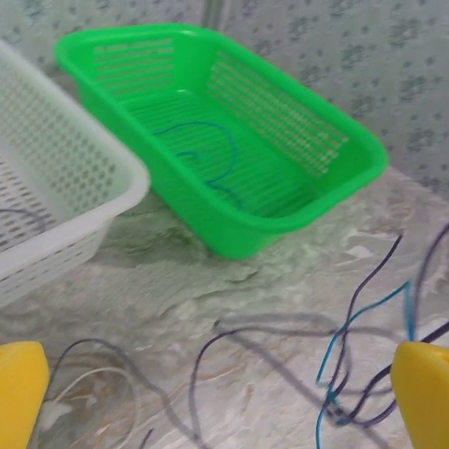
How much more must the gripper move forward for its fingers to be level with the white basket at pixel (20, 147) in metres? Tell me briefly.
Around 0.325 metres forward.
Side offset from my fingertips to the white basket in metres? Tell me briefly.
Best guess: 0.216 metres to the left.
